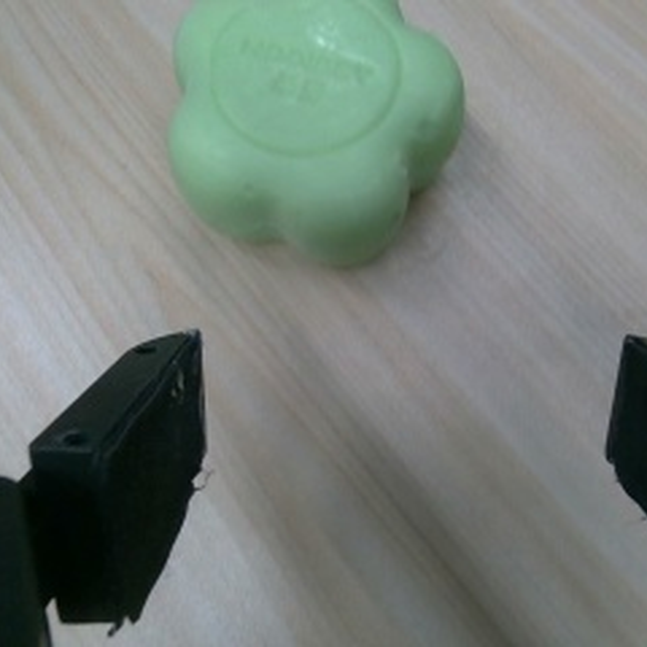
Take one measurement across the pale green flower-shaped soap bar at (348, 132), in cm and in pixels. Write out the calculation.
Real size ≈ 6.0 cm
Edges: (171, 132), (459, 132)
Apparent size = 459 − 171 = 288 px
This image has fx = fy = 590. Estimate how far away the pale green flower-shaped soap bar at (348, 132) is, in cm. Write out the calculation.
Distance from the camera = focal length × real size / apparent size = 590 × 6.0 / 288 = 12.3 cm
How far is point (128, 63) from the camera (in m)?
0.158
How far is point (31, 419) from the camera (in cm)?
13.7
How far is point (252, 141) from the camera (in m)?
0.114
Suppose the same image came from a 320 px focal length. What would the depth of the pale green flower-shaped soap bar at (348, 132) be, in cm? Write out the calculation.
Distance from the camera = focal length × real size / apparent size = 320 × 6.0 / 288 = 6.7 cm
